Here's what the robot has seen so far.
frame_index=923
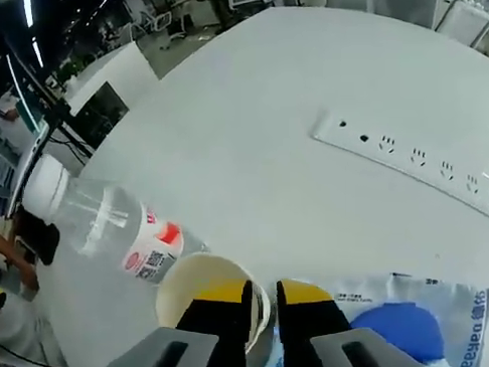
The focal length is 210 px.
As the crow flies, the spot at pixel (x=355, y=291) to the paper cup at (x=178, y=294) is 6 inches.
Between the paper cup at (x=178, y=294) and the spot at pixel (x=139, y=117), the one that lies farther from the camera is the spot at pixel (x=139, y=117).
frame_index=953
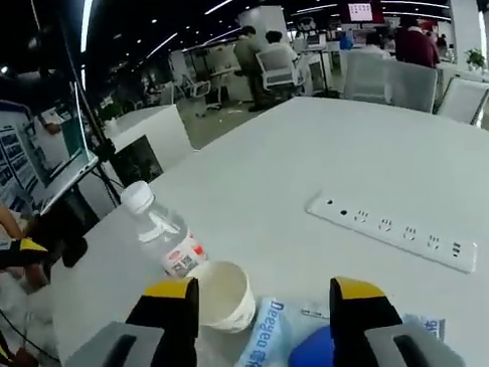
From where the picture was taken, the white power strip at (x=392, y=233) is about 10 inches away.
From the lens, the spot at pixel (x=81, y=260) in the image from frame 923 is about 11 inches away.
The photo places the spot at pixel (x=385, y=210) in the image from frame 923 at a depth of 7 inches.
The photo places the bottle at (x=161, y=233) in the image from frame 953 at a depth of 8 inches.
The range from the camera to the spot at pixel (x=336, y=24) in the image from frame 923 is 17 inches.
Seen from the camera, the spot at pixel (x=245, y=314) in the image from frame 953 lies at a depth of 7 inches.
